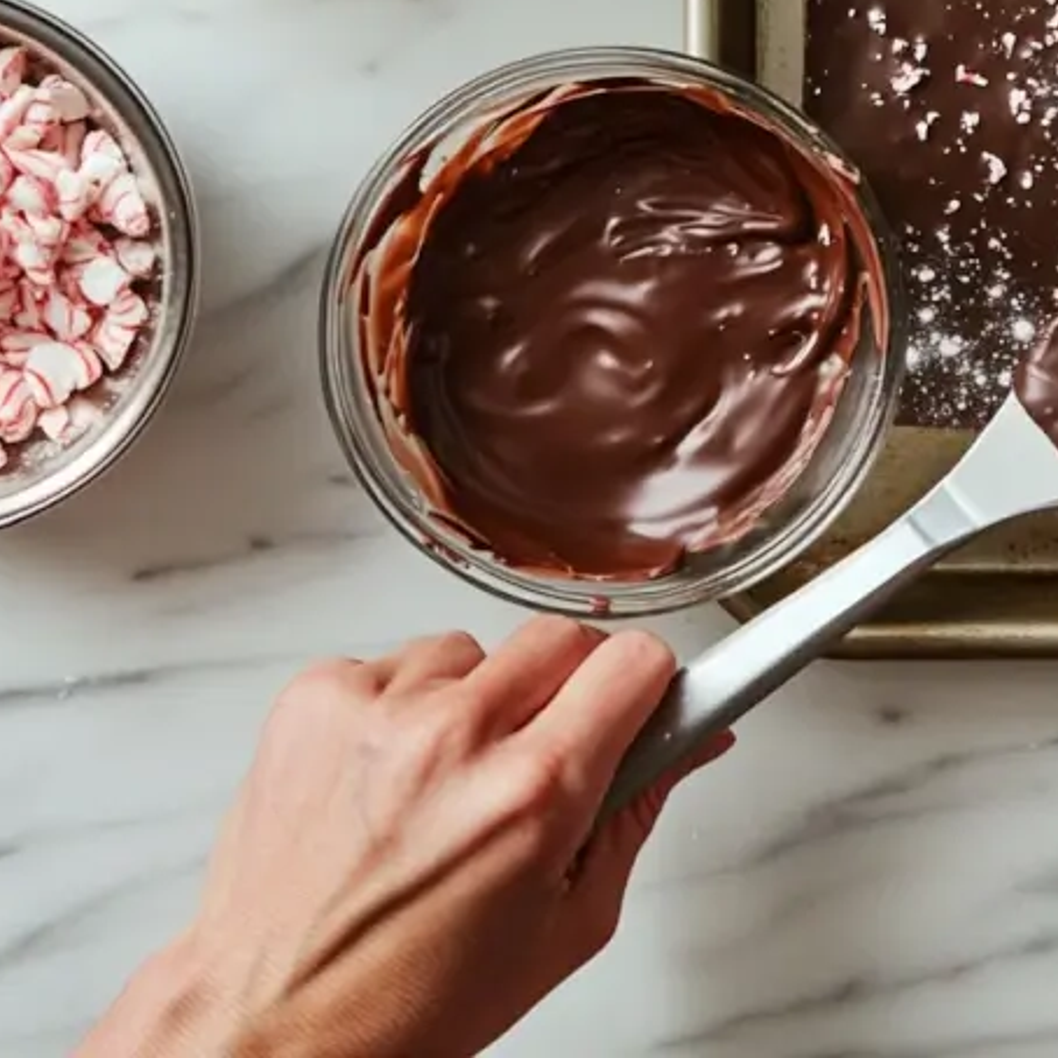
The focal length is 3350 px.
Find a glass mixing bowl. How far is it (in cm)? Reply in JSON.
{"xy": [385, 432], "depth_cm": 81.7}
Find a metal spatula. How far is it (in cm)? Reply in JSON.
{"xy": [1033, 478], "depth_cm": 81.7}
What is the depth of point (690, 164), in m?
0.835
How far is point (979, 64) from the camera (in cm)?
84.9
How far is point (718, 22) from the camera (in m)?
0.834
